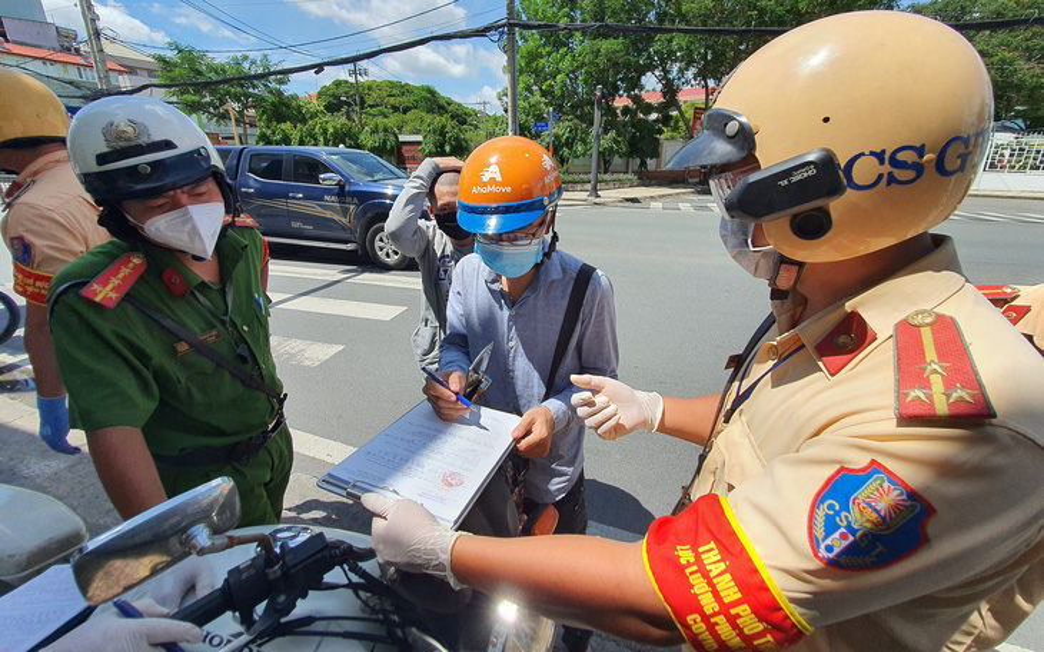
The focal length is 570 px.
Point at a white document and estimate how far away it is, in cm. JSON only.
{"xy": [429, 461], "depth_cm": 76.3}
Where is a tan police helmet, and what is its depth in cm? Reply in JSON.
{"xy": [868, 123], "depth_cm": 52.2}
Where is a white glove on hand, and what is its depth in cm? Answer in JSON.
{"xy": [411, 536], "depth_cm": 61.8}
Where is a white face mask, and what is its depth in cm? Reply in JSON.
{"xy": [188, 228], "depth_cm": 81.8}
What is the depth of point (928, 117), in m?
0.510
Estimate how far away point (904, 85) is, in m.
0.512
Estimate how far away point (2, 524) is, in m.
0.537
